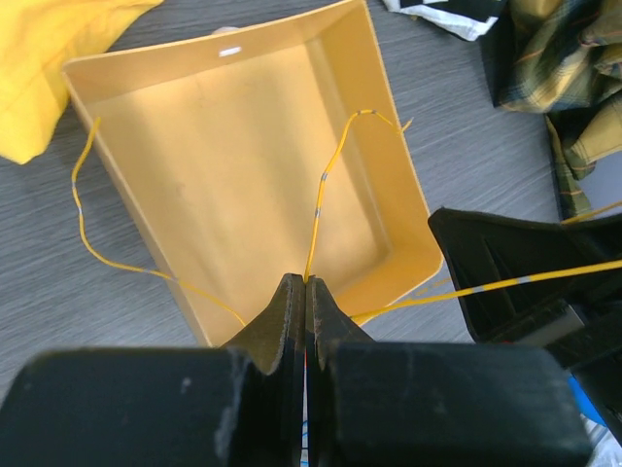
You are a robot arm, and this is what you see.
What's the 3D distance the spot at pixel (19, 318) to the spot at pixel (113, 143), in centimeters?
That's roughly 11.3 centimeters.
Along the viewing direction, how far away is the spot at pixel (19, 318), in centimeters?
Approximately 21.2 centimeters.
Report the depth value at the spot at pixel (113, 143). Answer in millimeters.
Looks like 230 millimeters.
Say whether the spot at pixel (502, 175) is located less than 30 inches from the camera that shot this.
Yes.
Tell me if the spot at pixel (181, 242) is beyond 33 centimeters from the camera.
No.
